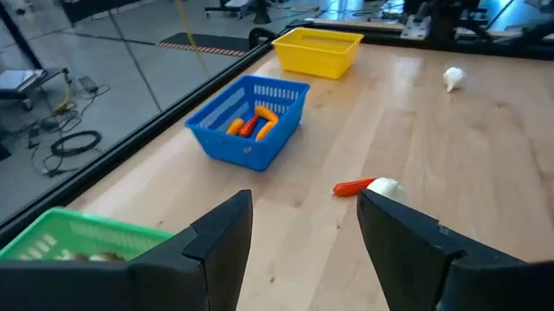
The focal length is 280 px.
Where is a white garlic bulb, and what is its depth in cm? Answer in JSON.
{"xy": [454, 74], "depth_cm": 46.5}
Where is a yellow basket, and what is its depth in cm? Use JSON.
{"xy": [316, 52], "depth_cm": 51.1}
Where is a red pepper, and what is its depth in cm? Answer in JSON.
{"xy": [247, 130], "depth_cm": 40.5}
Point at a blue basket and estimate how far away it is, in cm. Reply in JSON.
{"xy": [280, 94], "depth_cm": 42.6}
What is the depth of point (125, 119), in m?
2.118
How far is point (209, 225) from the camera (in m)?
0.074
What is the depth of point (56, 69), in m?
2.812
